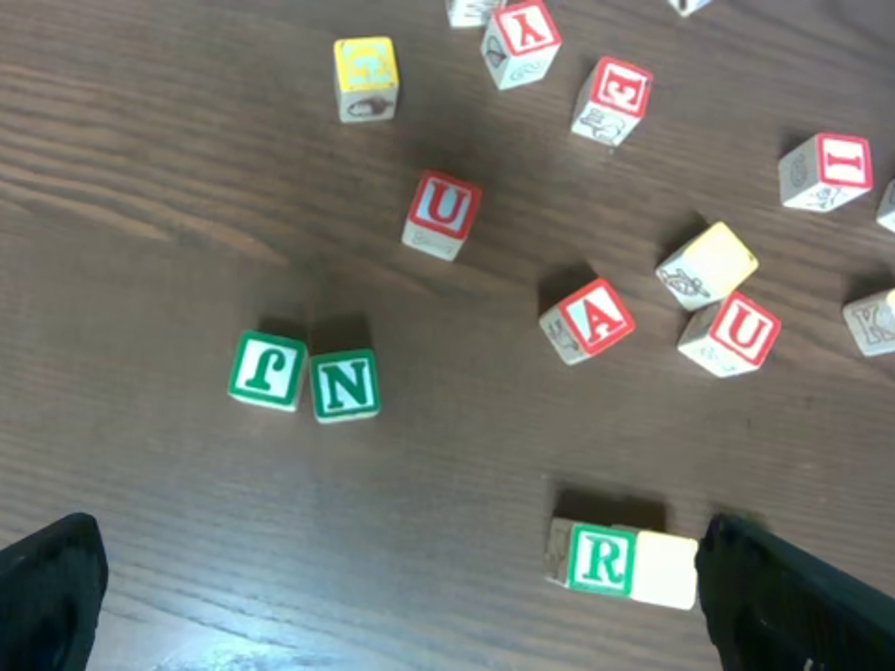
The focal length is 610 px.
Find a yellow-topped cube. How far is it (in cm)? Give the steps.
Pixel: (364, 68)
Edge pixels: (365, 38), (368, 119)
Apparent span = √((368 − 365)² + (119 − 38)²) = 81 px
Real span ≈ 4.0 cm
Depth = focal length × real span / apparent span = 610 × 4.0 / 81 = 30.1 cm
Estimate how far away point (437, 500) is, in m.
0.297
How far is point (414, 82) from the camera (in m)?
0.344
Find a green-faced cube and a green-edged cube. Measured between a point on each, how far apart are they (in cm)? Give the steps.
Green-faced cube: pixel (269, 360), depth ≈ 27.3 cm
Green-edged cube: pixel (592, 550), depth ≈ 27.0 cm
Difference in the image plane ≈ 16.8 cm
Depth difference = 27.3 − 27.0 = 0.3 cm
Distance = √(difference in the image plane² + depth difference²) = √(16.8² + 0.3²) = 16.8 cm
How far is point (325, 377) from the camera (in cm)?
27.4
